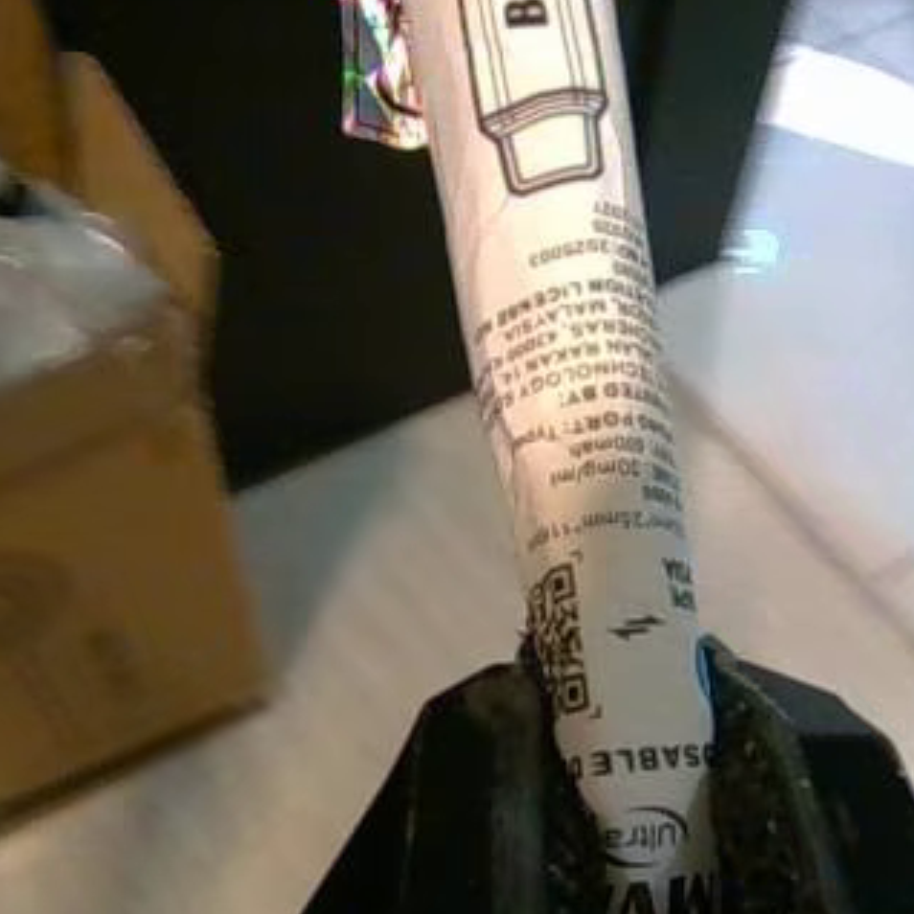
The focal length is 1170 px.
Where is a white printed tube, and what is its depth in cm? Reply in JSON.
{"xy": [564, 403], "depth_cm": 9.4}
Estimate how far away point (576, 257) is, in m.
0.098
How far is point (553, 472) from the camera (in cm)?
9.3
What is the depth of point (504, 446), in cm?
9.9
